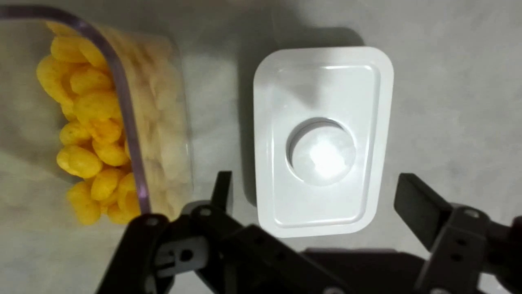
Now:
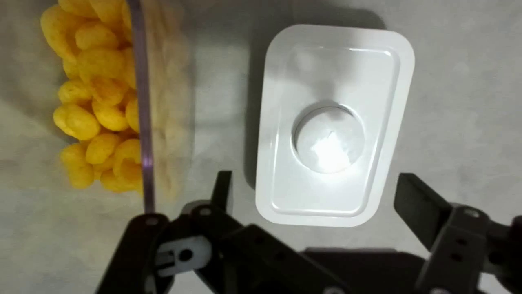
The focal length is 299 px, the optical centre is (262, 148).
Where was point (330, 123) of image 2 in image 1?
[321, 137]
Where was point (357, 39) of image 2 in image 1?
[337, 57]
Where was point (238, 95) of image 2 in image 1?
[231, 120]
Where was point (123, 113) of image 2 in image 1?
[122, 148]
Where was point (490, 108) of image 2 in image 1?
[471, 105]
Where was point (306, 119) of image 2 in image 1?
[298, 136]
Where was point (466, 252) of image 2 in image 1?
on the gripper
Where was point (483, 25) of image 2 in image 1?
[453, 30]
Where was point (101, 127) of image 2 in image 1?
[103, 164]
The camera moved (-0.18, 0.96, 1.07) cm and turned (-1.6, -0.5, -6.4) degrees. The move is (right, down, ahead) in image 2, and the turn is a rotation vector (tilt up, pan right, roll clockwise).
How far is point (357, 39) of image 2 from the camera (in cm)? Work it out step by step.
Same point in image 1: (337, 57)
Lens distortion: small
With the camera's turn undone = (337, 57) rotated by (1.6, 0.5, 6.4) degrees = (351, 57)
Parallax in y = 57 − 39 = 18 px
Pixels from centre = 57 − 148 = -91 px
Depth = (focal length × move down − pixels from centre × move ahead) / parallax = (299 × 0.96 − (-91) × 1.07) / 18 = (287.04 − (-97.37)) / 18 = 384.41 / 18 = 21.4 cm
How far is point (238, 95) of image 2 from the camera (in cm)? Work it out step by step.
Same point in image 1: (231, 120)
Lens distortion: small
With the camera's turn undone = (231, 120) rotated by (1.6, 0.5, 6.4) degrees = (237, 108)
Parallax in y = 108 − 95 = 13 px
Pixels from centre = 108 − 148 = -40 px
Depth = (focal length × move down − pixels from centre × move ahead) / parallax = (299 × 0.96 − (-40) × 1.07) / 13 = (287.04 − (-42.8)) / 13 = 329.84 / 13 = 25.4 cm
